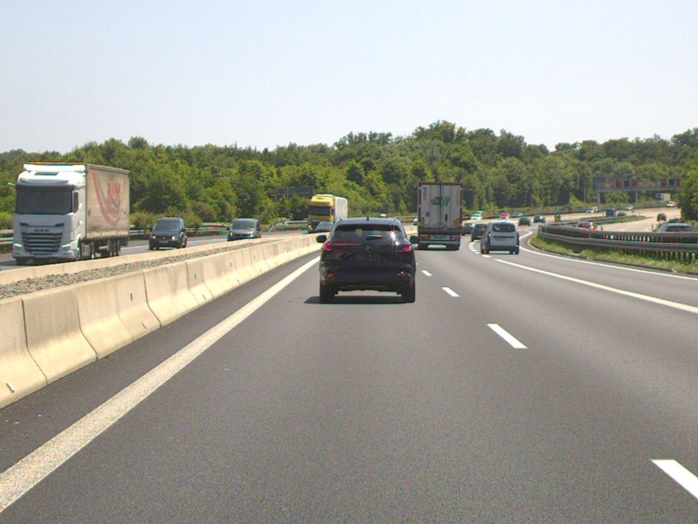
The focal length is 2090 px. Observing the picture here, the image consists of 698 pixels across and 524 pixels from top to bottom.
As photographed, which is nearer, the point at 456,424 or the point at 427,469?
the point at 427,469

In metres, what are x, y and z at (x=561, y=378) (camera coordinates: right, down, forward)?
(2.07, 1.13, 20.38)

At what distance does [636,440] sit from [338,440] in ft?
6.99

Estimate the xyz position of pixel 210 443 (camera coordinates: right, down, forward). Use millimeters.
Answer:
(-954, 1236, 14364)

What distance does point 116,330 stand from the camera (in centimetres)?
2376

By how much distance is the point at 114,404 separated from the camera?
17.6m

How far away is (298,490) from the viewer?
12.2 meters

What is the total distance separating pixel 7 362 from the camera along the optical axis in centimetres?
1733

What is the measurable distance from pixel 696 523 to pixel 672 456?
9.56ft

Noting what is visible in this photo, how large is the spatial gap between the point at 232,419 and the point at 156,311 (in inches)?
485

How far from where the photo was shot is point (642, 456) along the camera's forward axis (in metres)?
13.9

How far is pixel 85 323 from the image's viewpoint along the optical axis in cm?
2172

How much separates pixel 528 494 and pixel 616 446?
2581mm

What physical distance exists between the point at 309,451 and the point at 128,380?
6.19 metres

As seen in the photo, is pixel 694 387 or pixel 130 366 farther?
pixel 130 366

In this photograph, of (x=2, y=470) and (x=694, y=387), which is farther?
(x=694, y=387)

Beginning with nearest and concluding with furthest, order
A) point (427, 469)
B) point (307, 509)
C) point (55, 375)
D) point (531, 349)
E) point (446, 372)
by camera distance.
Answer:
point (307, 509) < point (427, 469) < point (55, 375) < point (446, 372) < point (531, 349)

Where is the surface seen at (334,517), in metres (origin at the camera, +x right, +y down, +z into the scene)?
(-0.07, 1.34, 11.05)

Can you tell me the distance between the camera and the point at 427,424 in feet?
52.1

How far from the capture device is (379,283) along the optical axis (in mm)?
37545

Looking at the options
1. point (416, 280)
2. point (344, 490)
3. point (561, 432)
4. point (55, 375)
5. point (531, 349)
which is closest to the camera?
point (344, 490)

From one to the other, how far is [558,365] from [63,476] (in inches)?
417

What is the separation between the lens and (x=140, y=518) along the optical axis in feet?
35.7
